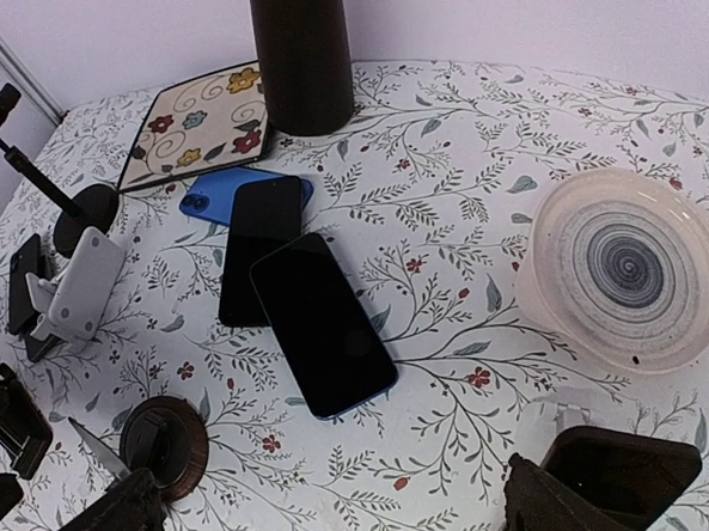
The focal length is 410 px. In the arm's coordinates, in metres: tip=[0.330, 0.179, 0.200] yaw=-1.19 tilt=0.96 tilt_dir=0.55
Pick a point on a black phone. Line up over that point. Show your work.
Black phone: pixel (267, 218)
Going straight down, the gripper lands at: (400, 487)
Error right in the picture ≈ -0.099 m
Error up in the picture ≈ 0.236 m
Picture right, in the arm's axes = (cos(yaw), sin(yaw)) = (cos(-1.19), sin(-1.19)) = (0.372, -0.928)
Picture up, in the arm's axes = (-sin(yaw), cos(yaw)) = (0.928, 0.372)
Move = error right × picture right + error up × picture up = -0.099 × (0.372, -0.928) + 0.236 × (0.928, 0.372) = (0.182, 0.180) m
Target = tip + move = (0.330, 0.179) + (0.182, 0.180) = (0.512, 0.359) m
Length of the move = √(0.182² + 0.180²) = 0.256 m
Lined up before moving (within 0.02 m)? 0.256 ≥ 0.02, so no
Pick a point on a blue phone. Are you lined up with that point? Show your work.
Blue phone: pixel (208, 202)
Going straight down, the gripper lands at: (400, 487)
Error right in the picture ≈ -0.174 m
Error up in the picture ≈ 0.280 m
Picture right, in the arm's axes = (cos(yaw), sin(yaw)) = (cos(-1.19), sin(-1.19)) = (0.372, -0.928)
Picture up, in the arm's axes = (-sin(yaw), cos(yaw)) = (0.928, 0.372)
Move = error right × picture right + error up × picture up = -0.174 × (0.372, -0.928) + 0.280 × (0.928, 0.372) = (0.195, 0.266) m
Target = tip + move = (0.330, 0.179) + (0.195, 0.266) = (0.525, 0.445) m
Length of the move = √(0.195² + 0.266²) = 0.330 m
Lined up (within 0.02 m)? 0.330 ≥ 0.02, so no
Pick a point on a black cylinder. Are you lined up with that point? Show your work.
Black cylinder: pixel (300, 35)
Going straight down, the gripper lands at: (400, 487)
Error right in the picture ≈ -0.033 m
Error up in the picture ≈ 0.345 m
Picture right, in the arm's axes = (cos(yaw), sin(yaw)) = (cos(-1.19), sin(-1.19)) = (0.372, -0.928)
Picture up, in the arm's axes = (-sin(yaw), cos(yaw)) = (0.928, 0.372)
Move = error right × picture right + error up × picture up = -0.033 × (0.372, -0.928) + 0.345 × (0.928, 0.372) = (0.308, 0.159) m
Target = tip + move = (0.330, 0.179) + (0.308, 0.159) = (0.638, 0.338) m
Length of the move = √(0.308² + 0.159²) = 0.347 m
Lined up (within 0.02 m)? 0.347 ≥ 0.02, so no
